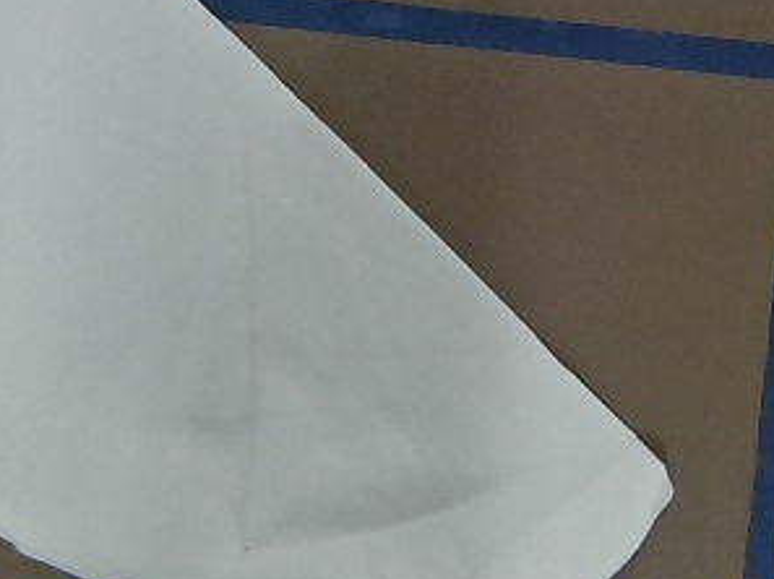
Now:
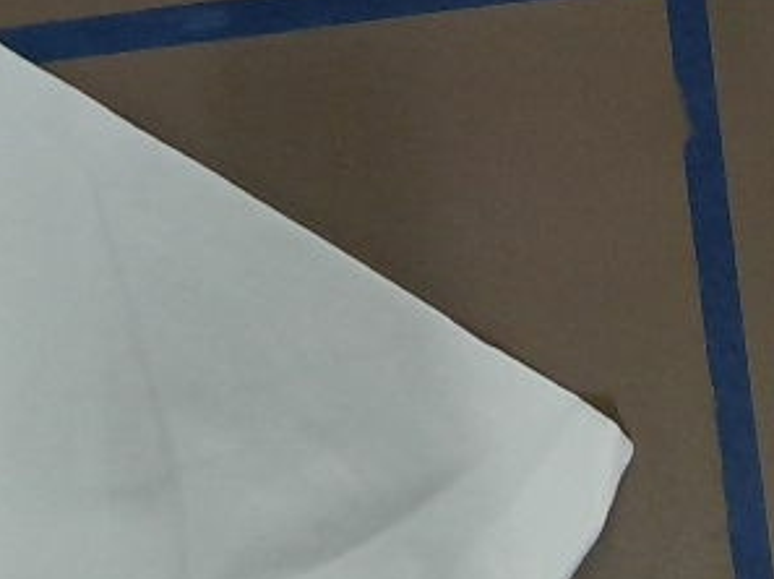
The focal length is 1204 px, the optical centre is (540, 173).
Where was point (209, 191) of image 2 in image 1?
[348, 172]
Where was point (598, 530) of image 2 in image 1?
[625, 560]
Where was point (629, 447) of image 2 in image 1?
[670, 491]
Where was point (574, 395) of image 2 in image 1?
[630, 431]
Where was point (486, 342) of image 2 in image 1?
[562, 365]
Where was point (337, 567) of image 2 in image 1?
[384, 535]
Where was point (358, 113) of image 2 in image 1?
[496, 133]
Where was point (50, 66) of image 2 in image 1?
[233, 28]
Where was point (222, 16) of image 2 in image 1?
[396, 20]
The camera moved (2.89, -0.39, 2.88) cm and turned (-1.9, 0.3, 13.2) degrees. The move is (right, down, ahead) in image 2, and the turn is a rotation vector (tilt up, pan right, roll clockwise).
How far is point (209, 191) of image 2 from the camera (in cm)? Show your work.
Same point in image 1: (348, 172)
Lens distortion: small
Without the rotation = (348, 172) rotated by (1.9, -0.3, -13.2) degrees = (342, 177)
Parallax in x = 342 - 209 = 133 px
Pixels from centre = 342 - 540 = -198 px
Depth = (focal length * move right - pixels from centre * move ahead) / parallax = (1204 * 2.89 - (-198) * 2.88) / 133 = (3479.56 - (-570.24)) / 133 = 4049.8 / 133 = 30.4 cm
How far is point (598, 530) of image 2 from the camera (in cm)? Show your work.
Same point in image 1: (625, 560)
Lens distortion: small
Without the rotation = (625, 560) rotated by (1.9, -0.3, -13.2) degrees = (699, 488)
Parallax in x = 699 - 598 = 101 px
Pixels from centre = 699 - 540 = 159 px
Depth = (focal length * move right - pixels from centre * move ahead) / parallax = (1204 * 2.89 - 159 * 2.88) / 101 = (3479.56 - 457.92) / 101 = 3021.64 / 101 = 29.9 cm
